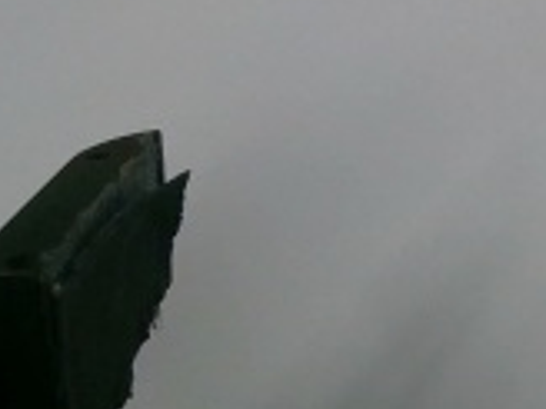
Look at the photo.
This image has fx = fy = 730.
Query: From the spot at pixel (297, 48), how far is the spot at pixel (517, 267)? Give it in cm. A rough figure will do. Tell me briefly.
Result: Roughly 10 cm.
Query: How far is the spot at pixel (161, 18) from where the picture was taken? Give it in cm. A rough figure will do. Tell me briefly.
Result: 23 cm.
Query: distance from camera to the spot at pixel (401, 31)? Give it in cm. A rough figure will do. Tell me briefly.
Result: Approximately 23 cm.
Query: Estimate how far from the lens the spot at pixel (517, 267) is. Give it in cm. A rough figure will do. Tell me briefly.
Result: Somewhere near 19 cm.
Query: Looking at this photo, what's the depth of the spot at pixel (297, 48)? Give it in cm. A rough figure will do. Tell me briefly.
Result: About 23 cm from the camera.
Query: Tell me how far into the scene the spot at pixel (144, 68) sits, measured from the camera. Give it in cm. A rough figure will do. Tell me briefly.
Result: Somewhere near 22 cm.
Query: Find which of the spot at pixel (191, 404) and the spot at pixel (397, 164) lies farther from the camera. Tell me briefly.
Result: Probably the spot at pixel (397, 164).
